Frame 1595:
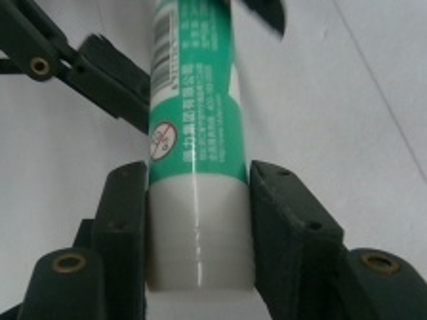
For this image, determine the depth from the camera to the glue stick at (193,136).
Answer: about 8.0 centimeters
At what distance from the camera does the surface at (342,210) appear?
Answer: about 14.3 centimeters
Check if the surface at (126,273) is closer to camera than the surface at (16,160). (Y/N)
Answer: Y
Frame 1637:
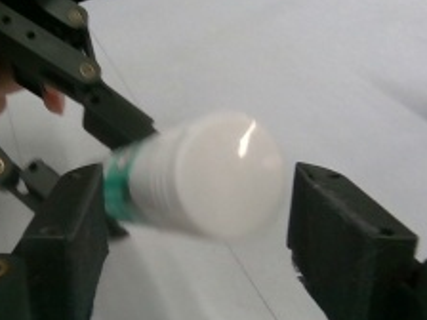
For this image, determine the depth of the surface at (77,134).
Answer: about 28.8 centimeters
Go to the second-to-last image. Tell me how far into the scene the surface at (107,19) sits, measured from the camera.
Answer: about 18.6 centimeters
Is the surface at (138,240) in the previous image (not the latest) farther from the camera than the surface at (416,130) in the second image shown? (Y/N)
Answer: N
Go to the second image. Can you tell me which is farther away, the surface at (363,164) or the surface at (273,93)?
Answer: the surface at (273,93)
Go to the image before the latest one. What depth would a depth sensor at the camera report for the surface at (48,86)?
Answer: about 18.1 centimeters
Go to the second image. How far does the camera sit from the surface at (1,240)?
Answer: about 22.8 centimeters
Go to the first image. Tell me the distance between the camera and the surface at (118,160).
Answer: about 16.4 centimeters
